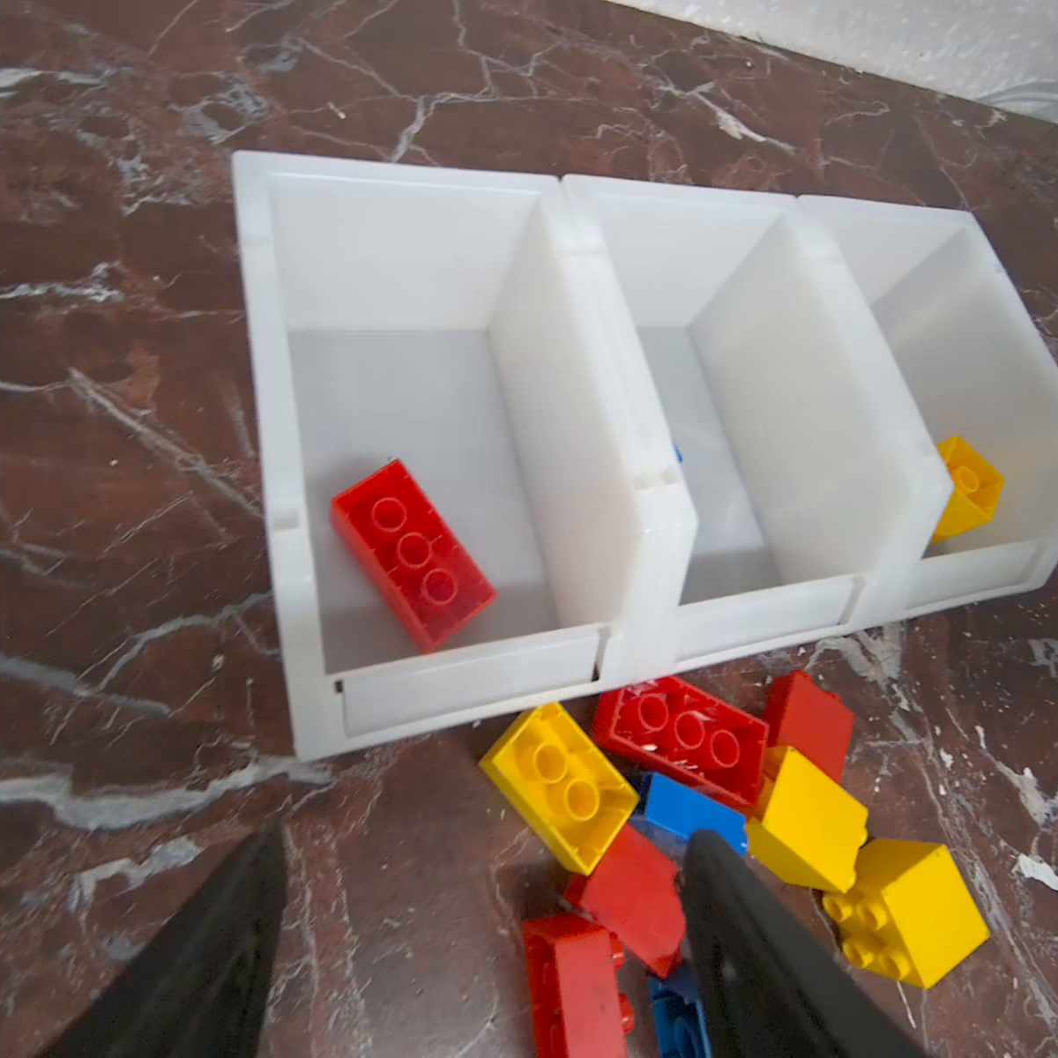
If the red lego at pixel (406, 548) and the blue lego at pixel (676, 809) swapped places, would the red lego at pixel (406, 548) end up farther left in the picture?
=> No
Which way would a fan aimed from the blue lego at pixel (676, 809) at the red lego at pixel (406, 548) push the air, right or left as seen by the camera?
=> Left
